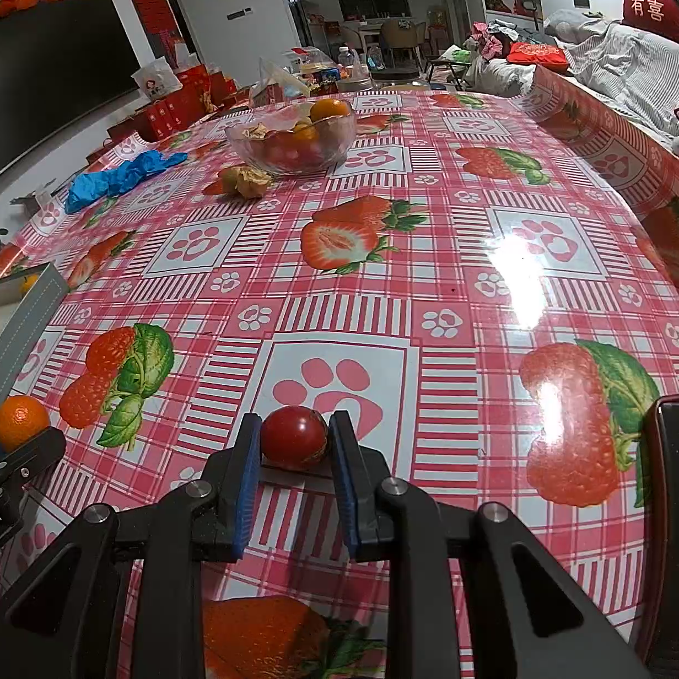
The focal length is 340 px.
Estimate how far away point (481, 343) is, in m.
0.14
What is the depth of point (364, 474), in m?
0.08
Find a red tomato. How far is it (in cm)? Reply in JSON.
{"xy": [294, 431], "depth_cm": 11.1}
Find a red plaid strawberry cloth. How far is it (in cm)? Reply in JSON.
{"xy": [526, 249], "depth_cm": 16.3}
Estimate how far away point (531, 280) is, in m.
0.15
